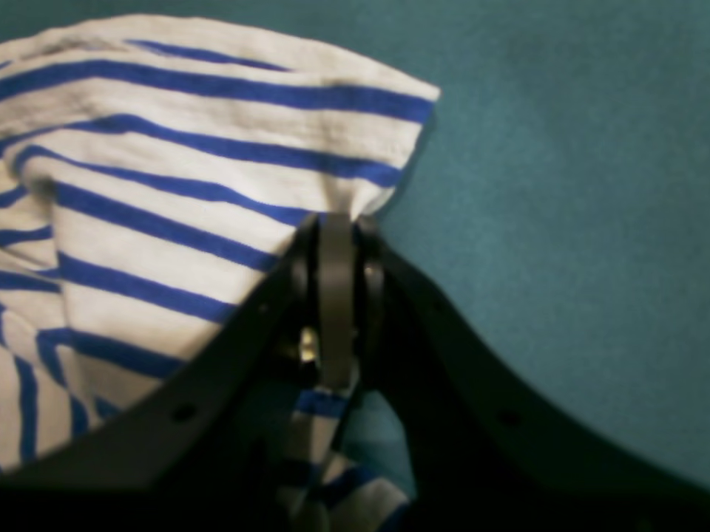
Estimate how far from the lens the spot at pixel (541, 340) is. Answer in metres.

The depth is 0.113 m.

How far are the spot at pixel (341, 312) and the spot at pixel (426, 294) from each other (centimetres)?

Roughly 2.0 cm.

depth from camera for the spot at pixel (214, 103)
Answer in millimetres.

Estimated at 114 mm.

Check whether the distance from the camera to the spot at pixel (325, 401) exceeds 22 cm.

nope

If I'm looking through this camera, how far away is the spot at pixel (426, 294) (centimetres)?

8.6 cm.

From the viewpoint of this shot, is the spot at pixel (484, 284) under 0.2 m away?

yep

